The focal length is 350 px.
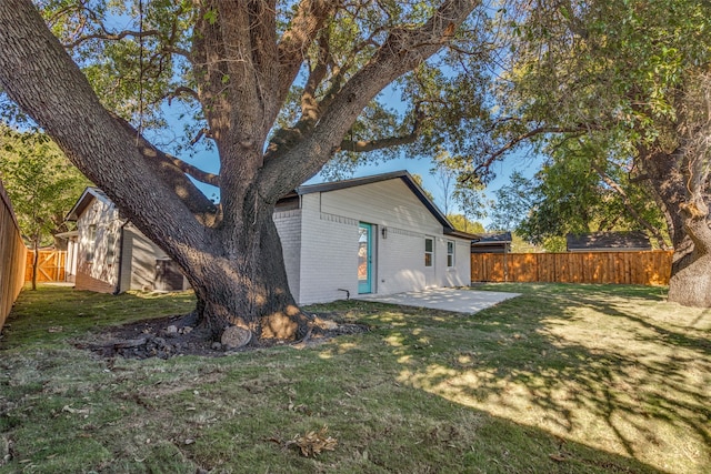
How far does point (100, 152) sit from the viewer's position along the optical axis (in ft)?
11.6

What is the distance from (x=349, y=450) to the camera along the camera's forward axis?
2123 mm

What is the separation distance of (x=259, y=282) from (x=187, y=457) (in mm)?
2985

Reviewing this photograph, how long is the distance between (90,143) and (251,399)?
114 inches

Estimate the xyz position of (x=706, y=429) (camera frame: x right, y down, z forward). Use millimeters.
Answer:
(2558, 1403, 2559)

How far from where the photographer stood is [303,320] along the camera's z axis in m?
5.16

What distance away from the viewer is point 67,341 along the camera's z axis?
462cm

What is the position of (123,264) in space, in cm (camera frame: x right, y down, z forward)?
(-774, 93, 1171)

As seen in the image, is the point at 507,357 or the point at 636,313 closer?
the point at 507,357

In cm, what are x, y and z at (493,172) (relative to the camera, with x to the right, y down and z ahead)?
(378, -176, 958)

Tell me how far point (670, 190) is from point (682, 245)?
1.50m

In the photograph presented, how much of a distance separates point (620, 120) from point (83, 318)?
9622 millimetres

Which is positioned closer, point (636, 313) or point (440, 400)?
point (440, 400)

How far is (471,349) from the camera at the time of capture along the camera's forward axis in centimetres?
450

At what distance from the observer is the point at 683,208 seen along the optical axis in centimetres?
775

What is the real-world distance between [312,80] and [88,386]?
6.14 m

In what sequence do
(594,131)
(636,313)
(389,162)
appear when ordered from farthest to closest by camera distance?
(389,162)
(636,313)
(594,131)

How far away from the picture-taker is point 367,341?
15.7ft

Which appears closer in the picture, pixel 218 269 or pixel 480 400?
pixel 480 400

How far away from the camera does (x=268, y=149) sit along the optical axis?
5.62m

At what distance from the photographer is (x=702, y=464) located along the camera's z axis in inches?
84.7

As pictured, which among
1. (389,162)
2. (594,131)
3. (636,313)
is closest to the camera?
(594,131)

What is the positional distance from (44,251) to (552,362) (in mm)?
25345
